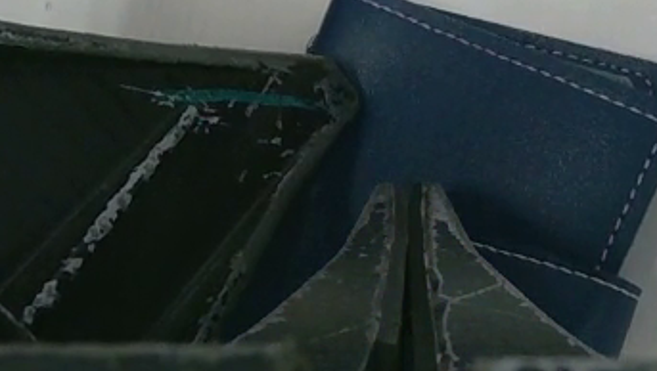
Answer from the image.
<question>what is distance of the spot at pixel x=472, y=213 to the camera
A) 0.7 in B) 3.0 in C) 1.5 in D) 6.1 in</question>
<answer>D</answer>
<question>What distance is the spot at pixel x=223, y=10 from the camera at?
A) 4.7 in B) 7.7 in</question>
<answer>B</answer>
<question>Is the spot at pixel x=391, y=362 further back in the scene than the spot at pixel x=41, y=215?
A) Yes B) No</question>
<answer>B</answer>
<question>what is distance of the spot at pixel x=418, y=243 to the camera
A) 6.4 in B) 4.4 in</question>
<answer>B</answer>
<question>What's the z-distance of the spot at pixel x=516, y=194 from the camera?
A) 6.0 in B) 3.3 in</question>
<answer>A</answer>
